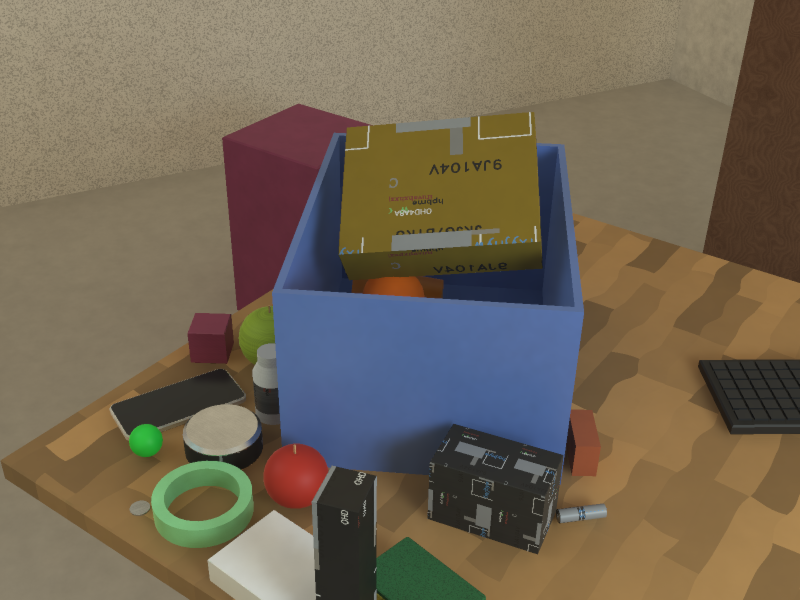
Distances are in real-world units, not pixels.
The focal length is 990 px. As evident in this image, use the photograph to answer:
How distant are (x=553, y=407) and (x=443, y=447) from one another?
119mm

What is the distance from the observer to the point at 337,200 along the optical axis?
51.43 inches

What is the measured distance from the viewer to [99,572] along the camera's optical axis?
6.797 ft

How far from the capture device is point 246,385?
1191mm

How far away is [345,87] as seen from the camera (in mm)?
3895

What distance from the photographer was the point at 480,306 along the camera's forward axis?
942 millimetres

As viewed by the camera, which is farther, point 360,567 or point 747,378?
point 747,378

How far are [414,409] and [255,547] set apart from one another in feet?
0.694

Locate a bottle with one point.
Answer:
(266, 385)

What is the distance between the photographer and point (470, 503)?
38.18 inches

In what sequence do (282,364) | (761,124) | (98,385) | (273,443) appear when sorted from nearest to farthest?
(282,364) < (273,443) < (761,124) < (98,385)

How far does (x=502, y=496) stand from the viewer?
94.8 cm

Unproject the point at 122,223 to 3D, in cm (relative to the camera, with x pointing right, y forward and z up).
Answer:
(-95.3, 338.4, 26.3)

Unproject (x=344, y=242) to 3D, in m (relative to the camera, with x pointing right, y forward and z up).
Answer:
(-0.061, 1.085, 0.063)

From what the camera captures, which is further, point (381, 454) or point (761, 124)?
point (761, 124)

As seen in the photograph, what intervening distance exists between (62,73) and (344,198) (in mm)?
2571

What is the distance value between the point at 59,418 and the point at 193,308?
0.576 metres

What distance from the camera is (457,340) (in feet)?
3.166
